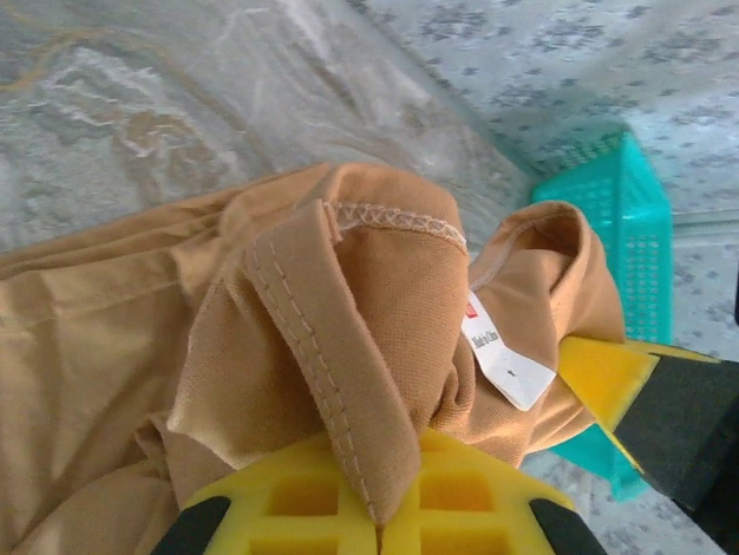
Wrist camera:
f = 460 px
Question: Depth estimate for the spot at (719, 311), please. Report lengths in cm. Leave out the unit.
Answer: 66.0

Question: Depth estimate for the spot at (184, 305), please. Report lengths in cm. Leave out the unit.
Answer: 21.9

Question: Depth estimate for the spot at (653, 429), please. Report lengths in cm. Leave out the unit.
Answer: 17.6

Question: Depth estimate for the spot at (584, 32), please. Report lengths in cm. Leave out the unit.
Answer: 33.9

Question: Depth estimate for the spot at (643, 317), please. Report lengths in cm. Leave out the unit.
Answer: 61.0

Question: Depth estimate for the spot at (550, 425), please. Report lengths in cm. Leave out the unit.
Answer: 20.2

